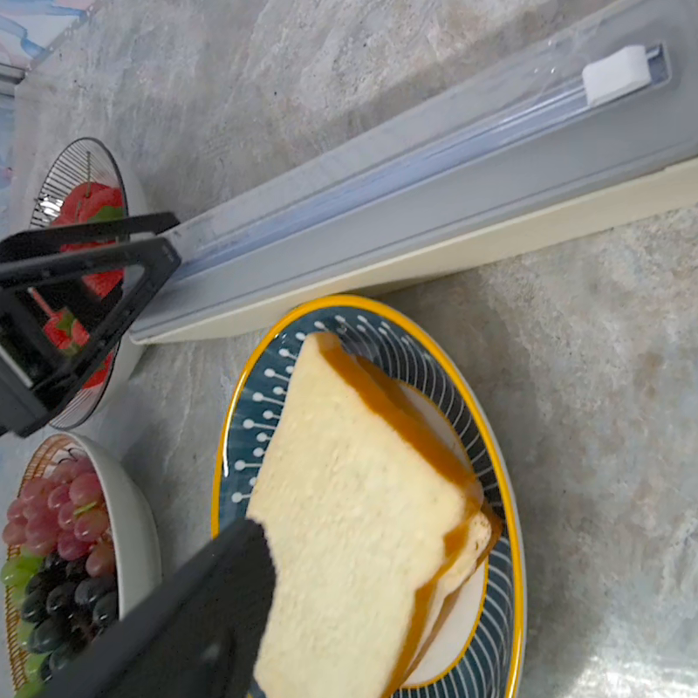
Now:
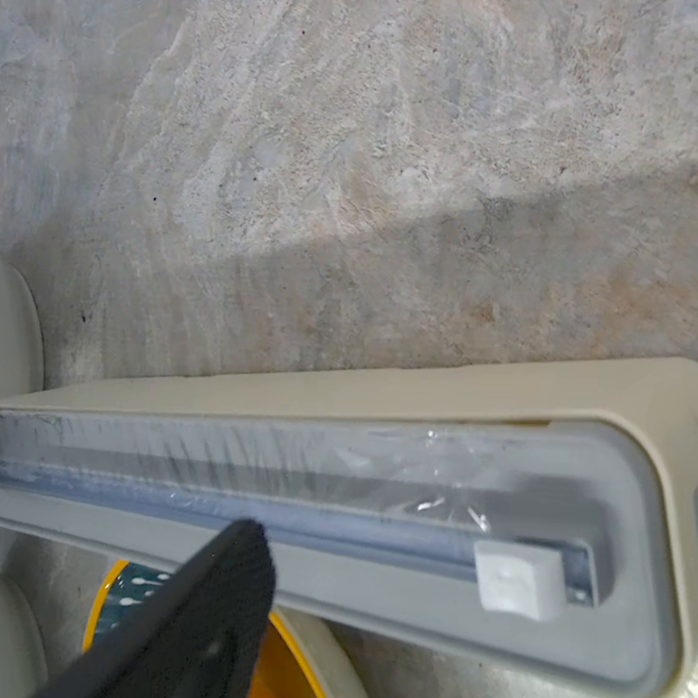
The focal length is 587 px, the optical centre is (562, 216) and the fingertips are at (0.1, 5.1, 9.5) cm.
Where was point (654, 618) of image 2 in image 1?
out of view
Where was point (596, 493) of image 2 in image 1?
[665, 23]
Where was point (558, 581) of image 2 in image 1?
[643, 60]
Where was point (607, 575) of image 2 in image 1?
[677, 68]
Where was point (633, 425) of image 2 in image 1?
out of view
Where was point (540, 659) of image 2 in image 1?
[629, 159]
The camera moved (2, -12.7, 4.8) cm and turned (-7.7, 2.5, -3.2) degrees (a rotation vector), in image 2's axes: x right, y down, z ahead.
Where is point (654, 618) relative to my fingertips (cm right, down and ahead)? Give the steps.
Match in image 1: out of view, so can't triangulate
Estimated depth ≈ 11.0 cm
Right of the camera ≈ 1.7 cm
Down from the camera ≈ 7.0 cm
Offset = (right, down, depth) − fingertips = (1.7, 7.0, 11.0) − (0.1, 5.1, 9.5) = (1.6, 1.9, 1.5) cm
Is that point where the fingertips would close? no
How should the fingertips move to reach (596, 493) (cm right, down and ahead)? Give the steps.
Match in image 1: (665, 23)
Lens distortion: small
Without the rotation = (665, 23) rotated by (7.7, -2.5, 3.2) degrees = (657, -61)
Parallax in y = -61 − 493 = -554 px
Pixels from centre = -61 − 216 = -277 px
Depth = (focal length × move down − pixels from centre × move ahead) ÷ parallax = (587 × (-12.7) − (-277) × 4.8) ÷ (-554) = (-7454.9 − (-1329.6)) ÷ (-554) = -6125.3 ÷ (-554) = 11.1 cm
Right of the camera ≈ 0.6 cm
Down from the camera ≈ 4.9 cm
Offset = (right, down, depth) − fingertips = (0.6, 4.9, 11.1) − (0.1, 5.1, 9.5) = (0.5, -0.2, 1.6) cm
Is that point where the fingertips would close? maybe
